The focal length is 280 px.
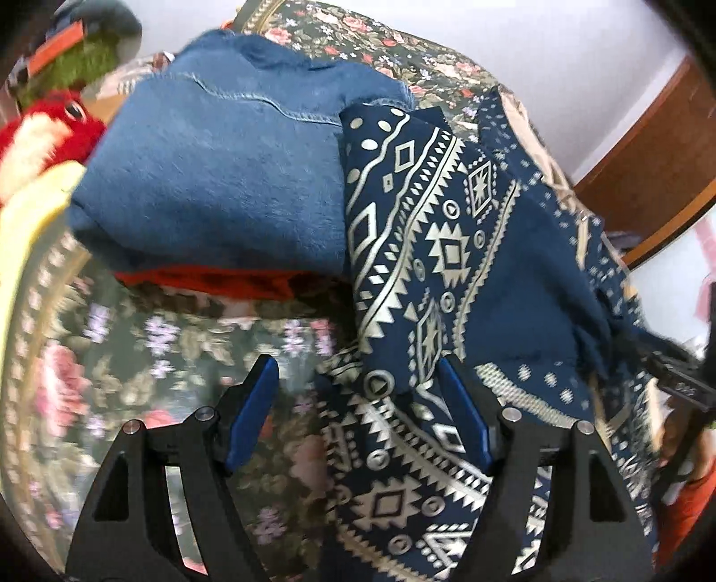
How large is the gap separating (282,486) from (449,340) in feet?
0.441

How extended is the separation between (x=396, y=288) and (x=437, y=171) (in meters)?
0.072

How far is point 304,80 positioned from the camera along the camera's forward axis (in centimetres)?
19.5

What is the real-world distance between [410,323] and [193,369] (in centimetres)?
12.7

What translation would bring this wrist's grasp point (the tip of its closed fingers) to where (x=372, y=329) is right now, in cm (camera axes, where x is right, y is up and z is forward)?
(0.6, 1.7, -1.6)

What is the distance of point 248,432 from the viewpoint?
0.072 meters

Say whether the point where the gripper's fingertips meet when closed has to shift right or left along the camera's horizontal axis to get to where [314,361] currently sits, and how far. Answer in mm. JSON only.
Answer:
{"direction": "left", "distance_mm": 28}

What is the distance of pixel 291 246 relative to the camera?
0.377 feet

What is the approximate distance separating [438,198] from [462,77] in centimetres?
46.2

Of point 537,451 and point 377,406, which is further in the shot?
point 377,406

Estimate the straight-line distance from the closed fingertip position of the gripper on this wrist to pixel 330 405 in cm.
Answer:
3.7

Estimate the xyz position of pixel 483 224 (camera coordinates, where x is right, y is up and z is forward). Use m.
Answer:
(0.077, 0.039, 0.155)

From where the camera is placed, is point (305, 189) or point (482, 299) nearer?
point (305, 189)

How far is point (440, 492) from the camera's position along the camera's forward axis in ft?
0.379

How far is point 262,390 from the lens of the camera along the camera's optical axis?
90mm

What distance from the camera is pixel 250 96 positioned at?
0.472 feet

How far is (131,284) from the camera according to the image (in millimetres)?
151

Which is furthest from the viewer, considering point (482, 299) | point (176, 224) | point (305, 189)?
point (482, 299)

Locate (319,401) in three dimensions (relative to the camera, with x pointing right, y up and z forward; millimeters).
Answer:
(-23, -67, 152)

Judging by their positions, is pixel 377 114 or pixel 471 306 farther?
pixel 471 306

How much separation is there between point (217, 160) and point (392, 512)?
0.191 meters

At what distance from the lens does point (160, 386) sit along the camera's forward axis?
0.122 metres

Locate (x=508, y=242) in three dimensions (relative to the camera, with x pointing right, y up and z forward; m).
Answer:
(0.104, 0.031, 0.170)

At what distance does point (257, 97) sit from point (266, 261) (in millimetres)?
127

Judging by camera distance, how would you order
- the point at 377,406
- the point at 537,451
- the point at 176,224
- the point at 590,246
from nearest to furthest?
the point at 537,451
the point at 176,224
the point at 377,406
the point at 590,246

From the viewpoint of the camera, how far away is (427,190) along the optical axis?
0.435ft

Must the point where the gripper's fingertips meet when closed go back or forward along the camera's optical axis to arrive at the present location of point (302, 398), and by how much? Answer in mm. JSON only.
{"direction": "forward", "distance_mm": 30}
